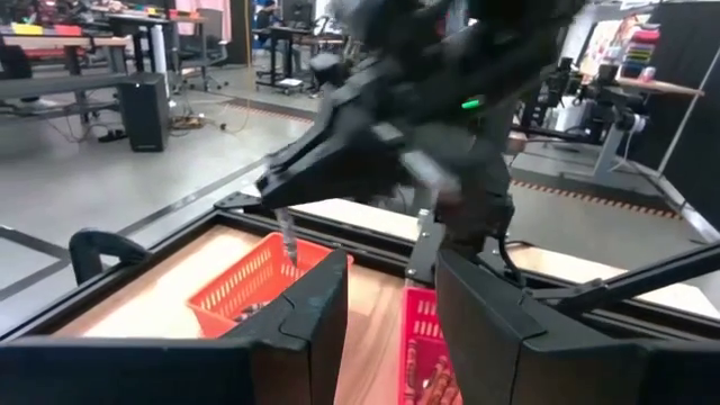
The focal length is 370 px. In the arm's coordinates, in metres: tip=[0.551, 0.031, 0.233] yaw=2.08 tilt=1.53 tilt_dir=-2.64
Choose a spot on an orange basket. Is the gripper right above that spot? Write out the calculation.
Orange basket: at (243, 295)
Where the gripper would land: below the image
Error right in the image ≈ -0.125 m
Error up in the image ≈ 0.250 m
Image right, in the arm's axes = (cos(yaw), sin(yaw)) = (cos(2.08), sin(2.08)) = (-0.487, 0.873)
Image up, in the arm's axes = (-sin(yaw), cos(yaw)) = (-0.873, -0.487)
Move = error right × image right + error up × image up = -0.125 × (-0.487, 0.873) + 0.250 × (-0.873, -0.487) = (-0.157, -0.231) m
New position = tip + move = (0.551, 0.031) + (-0.157, -0.231) = (0.394, -0.200) m
Distance to move = √((-0.157)² + (-0.231)²) = 0.279 m
Lined up (within 0.02 m)? 0.279 ≥ 0.02, so no
